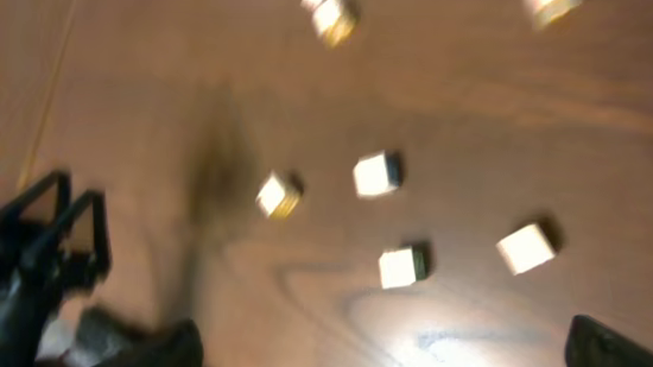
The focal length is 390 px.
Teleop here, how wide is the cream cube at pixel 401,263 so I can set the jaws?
About 4.3 centimeters.

